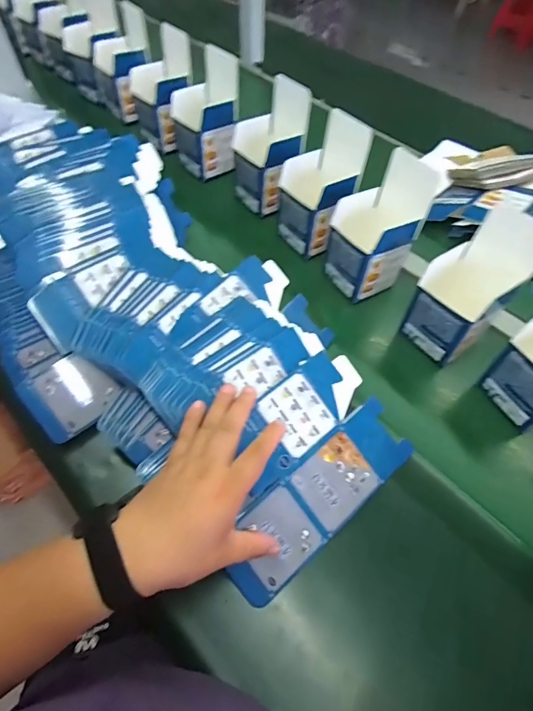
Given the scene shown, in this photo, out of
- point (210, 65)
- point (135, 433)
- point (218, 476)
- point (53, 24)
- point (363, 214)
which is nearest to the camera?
point (218, 476)

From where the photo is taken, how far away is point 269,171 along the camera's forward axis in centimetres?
64.1

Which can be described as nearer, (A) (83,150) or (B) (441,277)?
(B) (441,277)

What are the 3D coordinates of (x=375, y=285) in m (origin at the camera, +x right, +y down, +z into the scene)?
(0.163, -0.104, 0.590)

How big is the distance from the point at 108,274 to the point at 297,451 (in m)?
0.306

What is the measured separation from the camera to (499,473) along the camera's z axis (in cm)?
53.7

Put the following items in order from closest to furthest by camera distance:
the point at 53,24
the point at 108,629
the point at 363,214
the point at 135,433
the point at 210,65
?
the point at 135,433, the point at 108,629, the point at 363,214, the point at 210,65, the point at 53,24

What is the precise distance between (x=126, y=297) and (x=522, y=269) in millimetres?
465

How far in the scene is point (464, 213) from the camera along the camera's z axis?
2.225 ft

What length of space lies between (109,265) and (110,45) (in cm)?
67.2

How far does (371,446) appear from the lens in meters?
0.444

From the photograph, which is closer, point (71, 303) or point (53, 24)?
point (71, 303)

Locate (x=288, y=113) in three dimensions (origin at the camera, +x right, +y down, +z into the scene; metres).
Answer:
(0.036, -0.400, 0.652)

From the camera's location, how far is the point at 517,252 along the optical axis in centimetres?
45.9

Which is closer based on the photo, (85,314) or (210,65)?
(85,314)

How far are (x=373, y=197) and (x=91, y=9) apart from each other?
34.84 inches

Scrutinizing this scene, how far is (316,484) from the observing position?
16.33 inches

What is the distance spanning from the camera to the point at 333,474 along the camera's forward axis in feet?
1.387

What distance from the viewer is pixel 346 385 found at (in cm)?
45.5

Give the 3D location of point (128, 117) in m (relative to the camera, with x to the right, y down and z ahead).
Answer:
(-0.298, -0.515, 0.853)

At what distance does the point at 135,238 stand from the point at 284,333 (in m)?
0.229

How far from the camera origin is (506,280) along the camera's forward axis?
18.67 inches

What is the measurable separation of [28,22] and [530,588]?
4.957 ft
